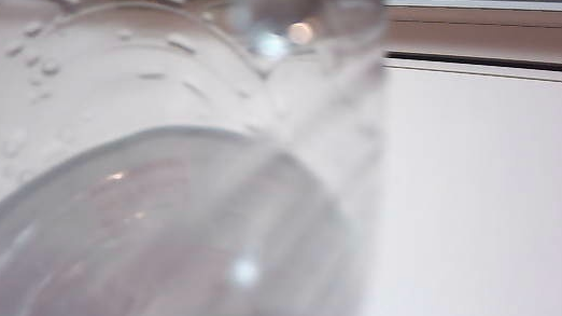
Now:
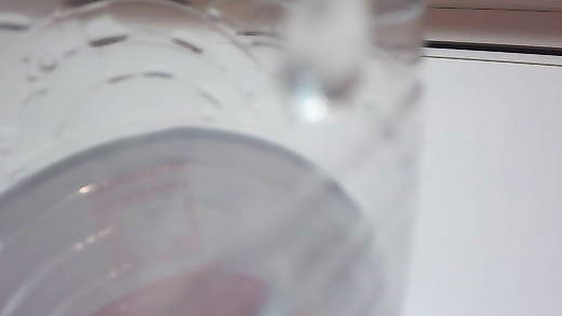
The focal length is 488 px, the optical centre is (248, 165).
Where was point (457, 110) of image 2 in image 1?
[440, 121]
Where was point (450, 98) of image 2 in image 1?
[437, 110]
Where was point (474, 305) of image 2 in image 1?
[412, 303]
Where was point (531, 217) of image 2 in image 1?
[488, 224]
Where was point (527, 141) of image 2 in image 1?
[502, 153]
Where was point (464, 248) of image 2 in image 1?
[416, 250]
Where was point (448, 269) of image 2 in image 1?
[396, 268]
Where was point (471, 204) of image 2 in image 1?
[432, 210]
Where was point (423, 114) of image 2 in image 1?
[407, 124]
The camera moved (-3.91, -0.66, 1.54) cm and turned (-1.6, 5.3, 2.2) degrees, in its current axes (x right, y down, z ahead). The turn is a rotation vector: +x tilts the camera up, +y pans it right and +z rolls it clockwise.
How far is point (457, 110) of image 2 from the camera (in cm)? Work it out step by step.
In image 1: (440, 121)
Lens distortion: small
With the camera's turn undone = (440, 121) rotated by (1.6, -5.3, -2.2) degrees = (388, 103)
Shift in x = 388 - 457 = -69 px
Pixels from centre = 388 - 248 = 140 px
Depth = (focal length · move right - pixels from centre · move ahead) / shift = (488 · (-3.91) - 140 · 1.54) / (-69) = (-1908.08 - 215.6) / (-69) = -2123.68 / (-69) = 30.8 cm
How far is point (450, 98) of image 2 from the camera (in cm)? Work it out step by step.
In image 1: (437, 110)
Lens distortion: small
With the camera's turn undone = (437, 110) rotated by (1.6, -5.3, -2.2) degrees = (385, 92)
Shift in x = 385 - 450 = -65 px
Pixels from centre = 385 - 248 = 137 px
Depth = (focal length · move right - pixels from centre · move ahead) / shift = (488 · (-3.91) - 137 · 1.54) / (-65) = (-1908.08 - 210.98) / (-65) = -2119.06 / (-65) = 32.6 cm
